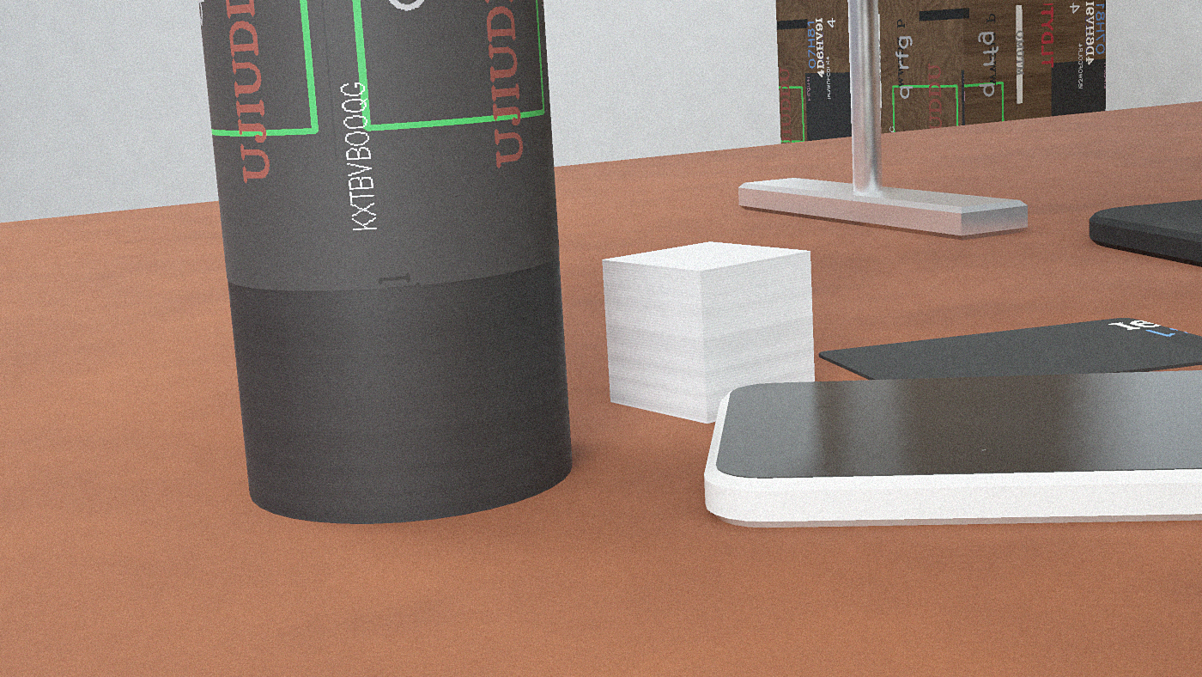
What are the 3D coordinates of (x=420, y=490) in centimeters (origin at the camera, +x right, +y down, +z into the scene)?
(-3.0, 2.6, 26.5)

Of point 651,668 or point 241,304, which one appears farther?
point 241,304

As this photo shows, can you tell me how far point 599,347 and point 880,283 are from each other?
0.382ft

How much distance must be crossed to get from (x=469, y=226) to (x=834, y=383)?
0.297 ft

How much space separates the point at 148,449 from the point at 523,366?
0.325 ft

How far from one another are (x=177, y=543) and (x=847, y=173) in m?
0.64

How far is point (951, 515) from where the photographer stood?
24.6 cm

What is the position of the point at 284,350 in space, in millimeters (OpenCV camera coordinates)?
(-53, 2, 265)

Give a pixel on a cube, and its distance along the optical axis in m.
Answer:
(706, 325), 0.318 m

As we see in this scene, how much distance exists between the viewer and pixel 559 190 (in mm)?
855

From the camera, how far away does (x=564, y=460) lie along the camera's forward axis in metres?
0.29

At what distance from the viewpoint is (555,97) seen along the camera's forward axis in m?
2.92

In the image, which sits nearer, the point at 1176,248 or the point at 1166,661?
the point at 1166,661

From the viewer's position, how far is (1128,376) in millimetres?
304

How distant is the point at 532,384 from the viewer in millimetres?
274

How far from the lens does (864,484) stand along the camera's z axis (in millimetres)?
247

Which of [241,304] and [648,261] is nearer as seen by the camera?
[241,304]

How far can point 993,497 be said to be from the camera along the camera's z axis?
24.4 centimetres
